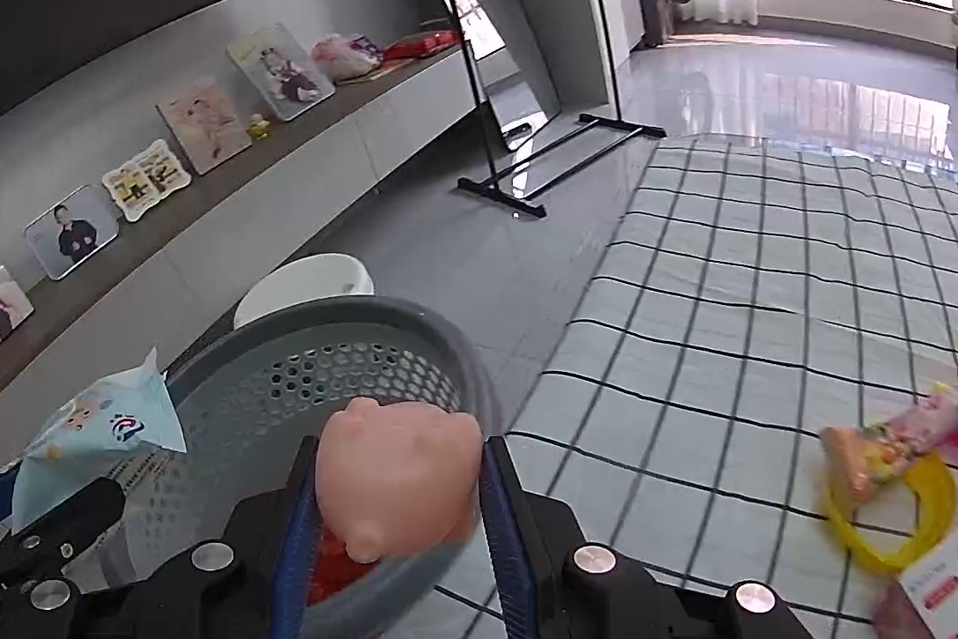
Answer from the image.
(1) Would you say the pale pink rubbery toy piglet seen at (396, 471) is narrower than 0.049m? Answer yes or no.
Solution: yes
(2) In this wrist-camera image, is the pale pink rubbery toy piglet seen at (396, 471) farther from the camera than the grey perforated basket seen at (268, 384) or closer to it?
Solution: closer
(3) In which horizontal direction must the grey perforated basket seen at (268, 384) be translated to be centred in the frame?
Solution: right
